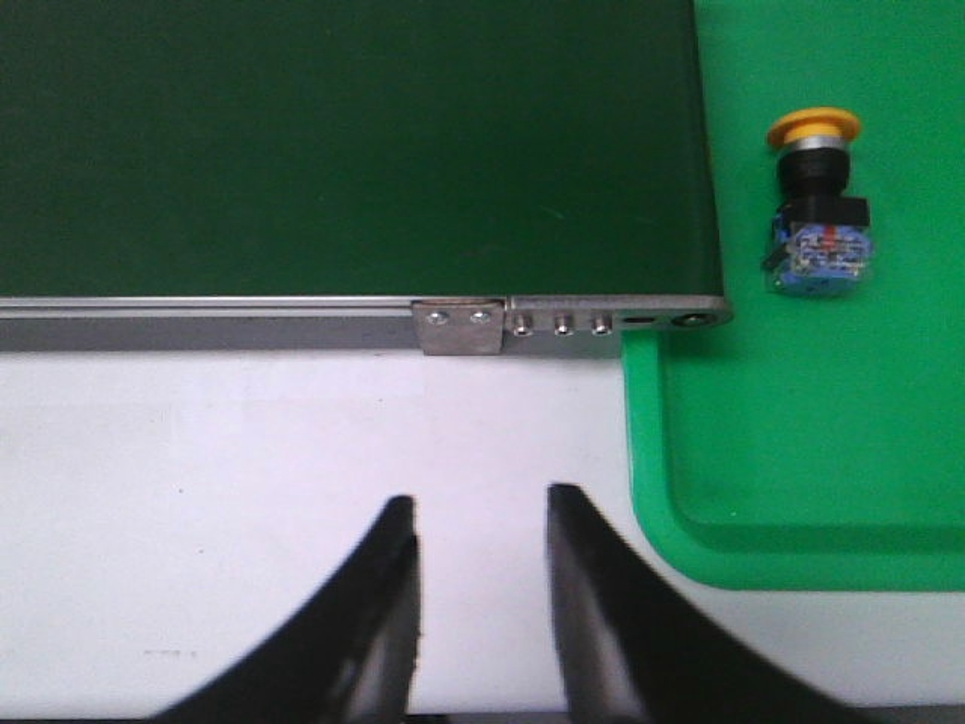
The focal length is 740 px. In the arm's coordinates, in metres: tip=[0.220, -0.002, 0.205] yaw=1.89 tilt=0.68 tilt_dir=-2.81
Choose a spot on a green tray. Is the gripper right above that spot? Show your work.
Green tray: at (799, 429)
Spot straight below the gripper: (500, 574)
Error right in the picture ~ 0.127 m
Error up in the picture ~ 0.056 m
Picture right, in the arm's axes = (cos(yaw), sin(yaw)) = (cos(1.89), sin(1.89)) = (-0.314, 0.949)
Picture up, in the arm's axes = (-sin(yaw), cos(yaw)) = (-0.949, -0.314)
Move = error right * picture right + error up * picture up = 0.127 * (-0.314, 0.949) + 0.056 * (-0.949, -0.314) = (-0.093, 0.103) m
New position = tip + move = (0.220, -0.002) + (-0.093, 0.103) = (0.127, 0.101) m
Distance to move = sqrt((-0.093)**2 + 0.103**2) = 0.139 m
Lined up (within 0.02 m)? 0.139 >= 0.02, so no
